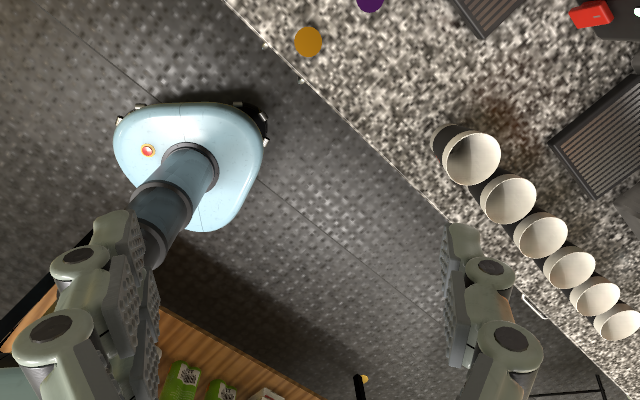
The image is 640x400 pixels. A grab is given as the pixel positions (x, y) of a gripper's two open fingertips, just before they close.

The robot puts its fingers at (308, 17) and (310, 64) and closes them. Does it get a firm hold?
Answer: Yes

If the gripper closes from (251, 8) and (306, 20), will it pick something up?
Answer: No

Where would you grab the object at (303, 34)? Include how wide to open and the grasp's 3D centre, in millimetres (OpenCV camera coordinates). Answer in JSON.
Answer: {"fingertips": [[292, 56], [323, 25]], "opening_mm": 58, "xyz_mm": [-17, -218, 482]}

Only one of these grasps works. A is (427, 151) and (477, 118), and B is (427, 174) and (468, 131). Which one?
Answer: A

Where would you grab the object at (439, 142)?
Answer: [[429, 162], [470, 117]]

